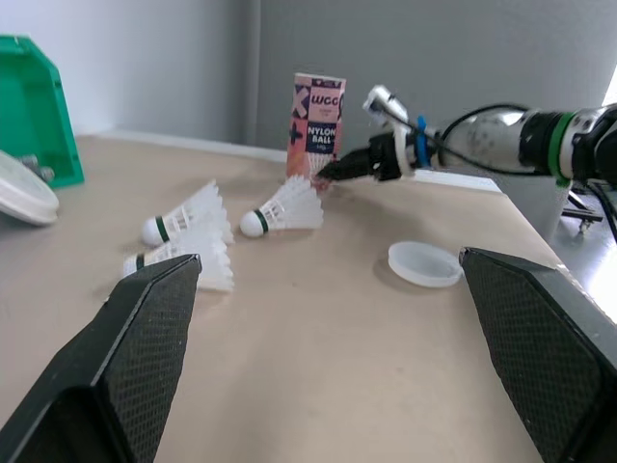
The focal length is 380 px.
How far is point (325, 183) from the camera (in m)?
0.520
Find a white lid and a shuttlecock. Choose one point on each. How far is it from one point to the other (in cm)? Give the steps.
White lid: at (422, 264), depth ≈ 34.9 cm
Shuttlecock: at (294, 207), depth ≈ 39.0 cm
Gap across the image ≈ 13.1 cm
Depth gap = 39.0 - 34.9 = 4.1 cm
Distance = √(gap across the image² + depth gap²) = √(13.1² + 4.1²) = 13.7 cm
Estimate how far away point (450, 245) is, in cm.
40.0
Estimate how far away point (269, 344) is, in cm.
23.5
